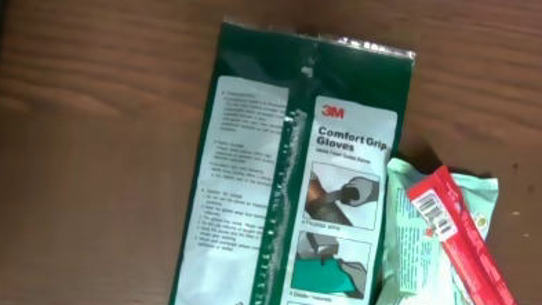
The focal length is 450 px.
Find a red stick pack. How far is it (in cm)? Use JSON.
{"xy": [469, 256], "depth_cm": 29.3}
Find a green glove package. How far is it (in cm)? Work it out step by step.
Position in the image: (288, 221)
Edges: (184, 229), (378, 261)
Size in pixels = √((378 - 184)² + (261 - 229)²) = 197 px
True size ≈ 13.2 cm
Distance = focal length · true size / size in pixels = 450 · 13.2 / 197 = 30.2 cm
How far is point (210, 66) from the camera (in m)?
0.317
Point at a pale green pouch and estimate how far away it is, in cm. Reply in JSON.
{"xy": [433, 269], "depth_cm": 28.8}
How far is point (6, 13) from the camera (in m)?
0.307
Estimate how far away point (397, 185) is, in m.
0.300
